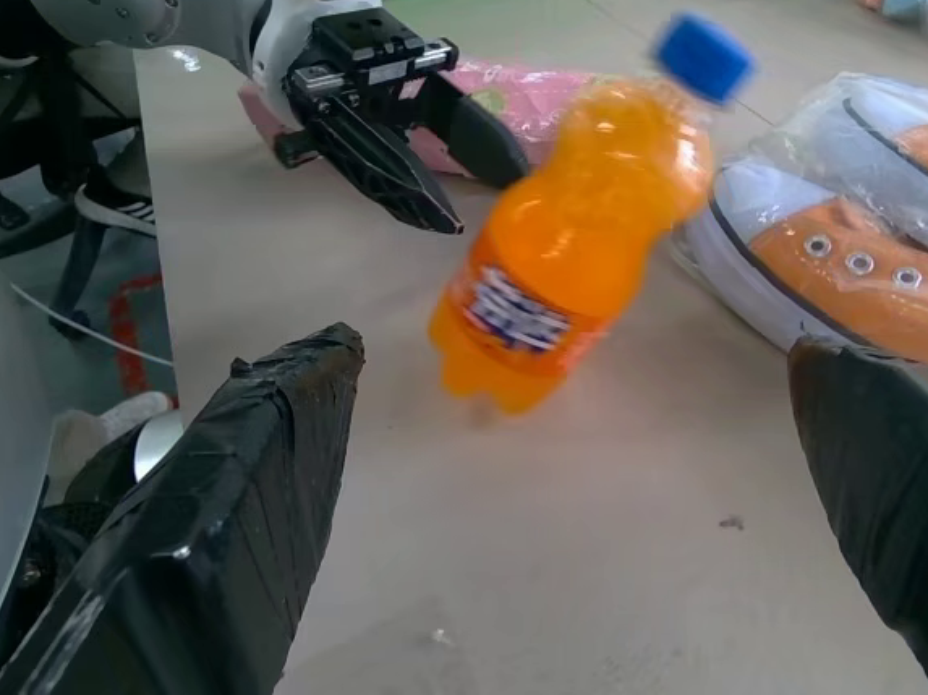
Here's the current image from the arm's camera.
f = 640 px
the orange drink bottle at (553, 269) physical width: 1.7 in.
estimated depth of the orange drink bottle at (553, 269): 7.9 in.
max dimension of the orange drink bottle at (553, 269): 5.8 in.
